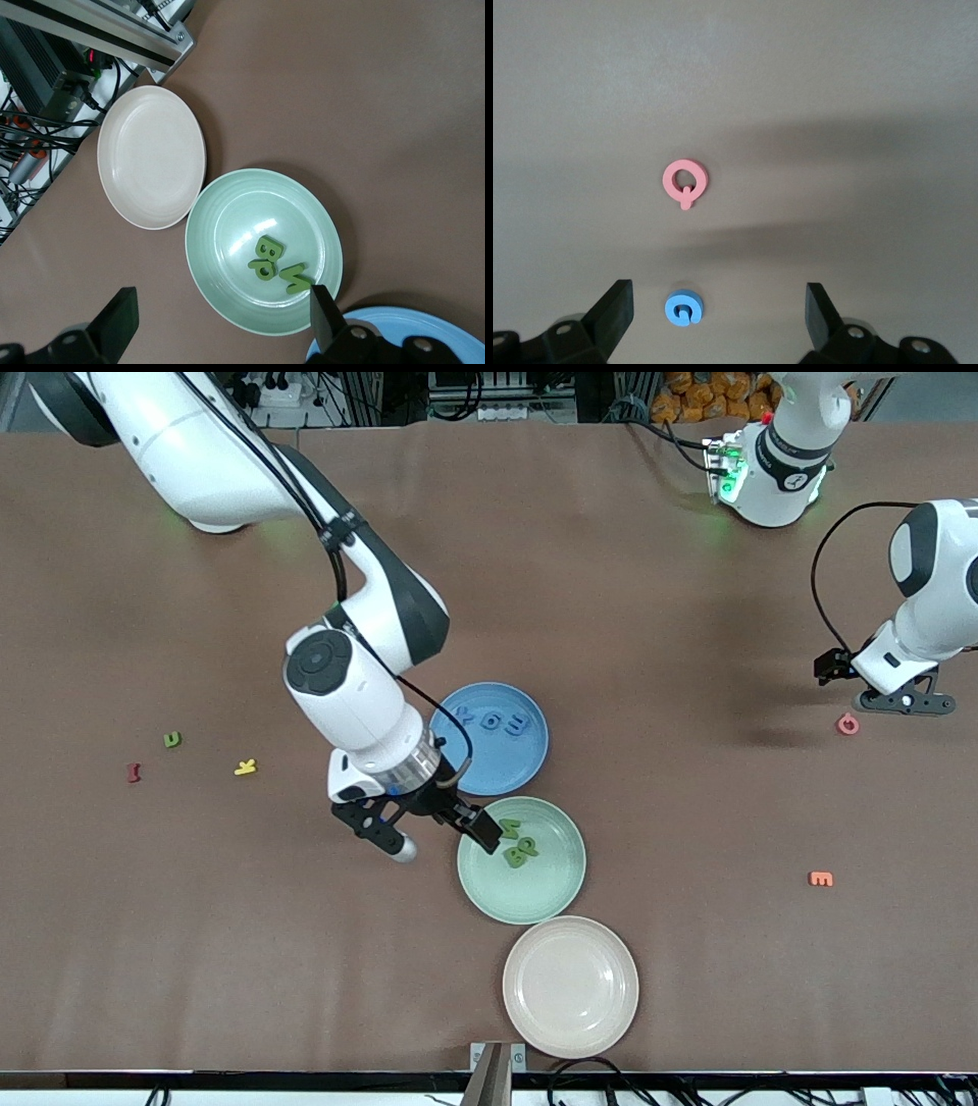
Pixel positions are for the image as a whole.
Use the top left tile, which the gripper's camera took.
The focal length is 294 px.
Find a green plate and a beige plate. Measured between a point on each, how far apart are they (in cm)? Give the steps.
Green plate: pixel (228, 220), depth ≈ 37.7 cm
Beige plate: pixel (150, 155), depth ≈ 42.9 cm
Gap across the image ≈ 14.6 cm
Depth gap = 42.9 − 37.7 = 5.2 cm
Total distance = √(gap across the image² + depth gap²) = √(14.6² + 5.2²) = 15.5 cm
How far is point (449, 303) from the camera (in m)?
0.284
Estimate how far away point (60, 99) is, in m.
0.468
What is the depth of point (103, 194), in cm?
48.7
